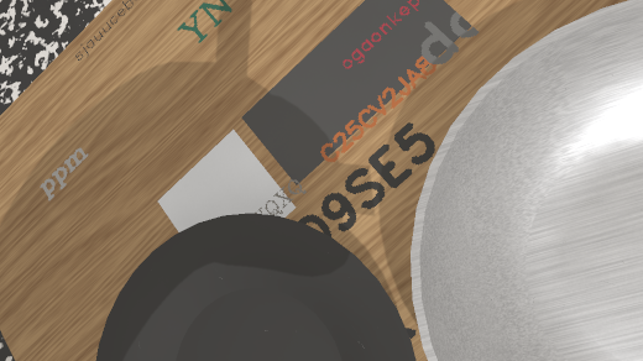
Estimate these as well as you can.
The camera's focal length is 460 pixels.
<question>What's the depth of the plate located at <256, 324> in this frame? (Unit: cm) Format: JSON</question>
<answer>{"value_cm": 20.1}</answer>
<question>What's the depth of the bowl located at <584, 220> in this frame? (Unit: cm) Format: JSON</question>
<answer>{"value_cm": 17.0}</answer>
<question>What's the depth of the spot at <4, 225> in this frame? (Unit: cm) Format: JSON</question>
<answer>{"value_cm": 25.7}</answer>
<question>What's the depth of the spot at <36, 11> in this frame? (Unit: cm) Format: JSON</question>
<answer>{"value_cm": 27.7}</answer>
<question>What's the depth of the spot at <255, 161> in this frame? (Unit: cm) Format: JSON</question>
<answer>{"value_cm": 21.9}</answer>
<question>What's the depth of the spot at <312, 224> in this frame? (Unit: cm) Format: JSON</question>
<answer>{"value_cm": 20.5}</answer>
